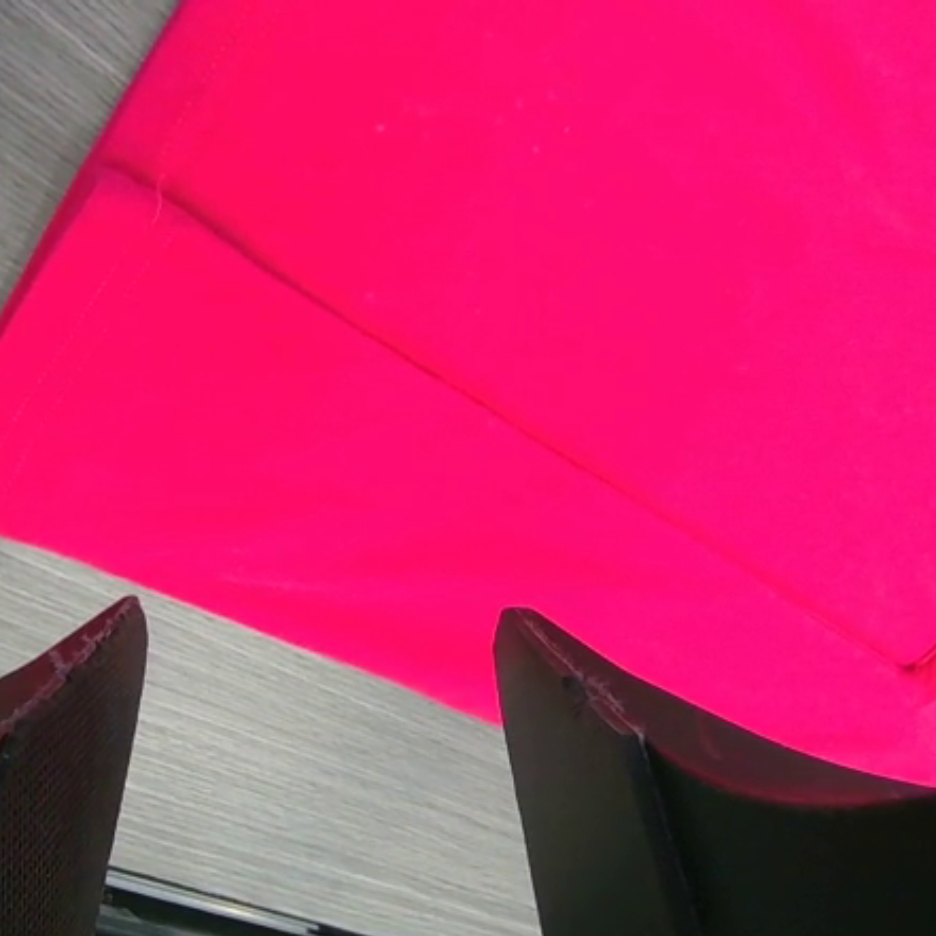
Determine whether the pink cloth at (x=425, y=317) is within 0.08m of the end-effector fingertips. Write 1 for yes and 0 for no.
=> 0
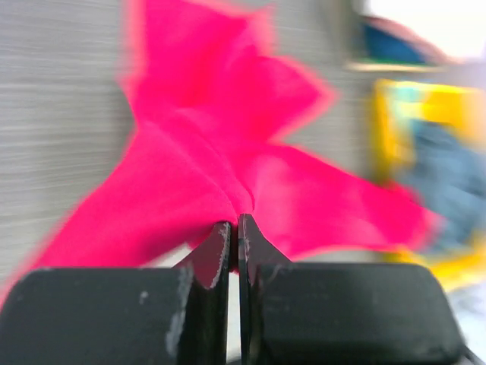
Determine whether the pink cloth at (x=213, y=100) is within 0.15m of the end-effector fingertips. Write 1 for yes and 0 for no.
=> 0
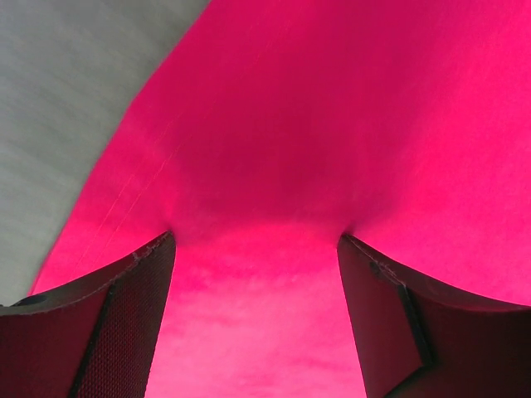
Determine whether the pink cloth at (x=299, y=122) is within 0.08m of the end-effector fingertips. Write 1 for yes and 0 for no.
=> 1
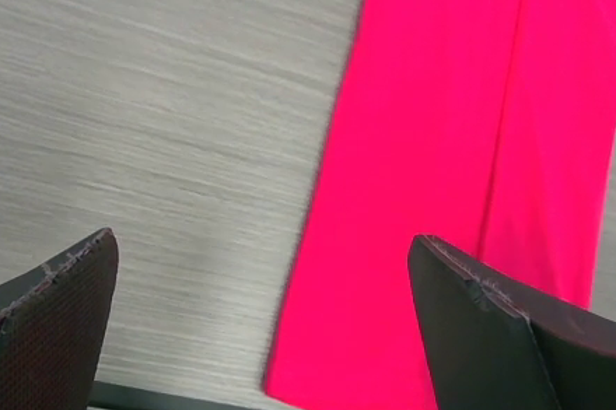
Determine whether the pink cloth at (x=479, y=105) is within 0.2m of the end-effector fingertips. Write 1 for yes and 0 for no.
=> 0
